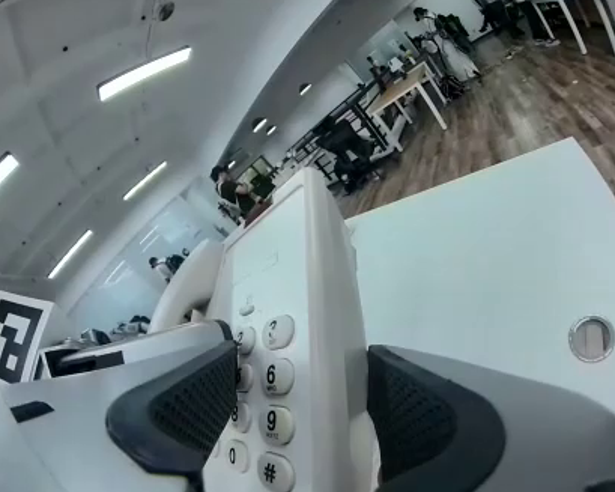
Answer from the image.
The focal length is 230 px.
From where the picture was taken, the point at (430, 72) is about 2998 mm away.
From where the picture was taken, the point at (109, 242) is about 4159 mm away.
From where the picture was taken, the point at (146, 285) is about 4635 mm away.
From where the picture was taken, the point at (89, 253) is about 3884 mm away.
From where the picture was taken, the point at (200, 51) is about 2728 mm away.
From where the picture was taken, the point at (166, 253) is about 4910 mm away.
